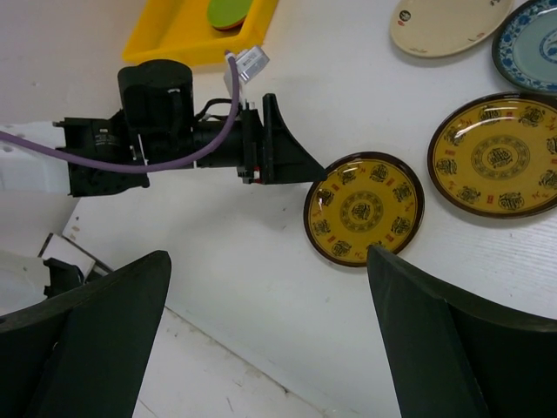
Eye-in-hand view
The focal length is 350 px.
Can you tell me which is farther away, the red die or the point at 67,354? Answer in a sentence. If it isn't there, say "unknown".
unknown

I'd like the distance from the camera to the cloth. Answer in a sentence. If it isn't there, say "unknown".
unknown

Can you tell how far the bin is from the camera? Answer in a sentence. If it isn't there, say "unknown".
The camera depth at the bin is 795 mm.

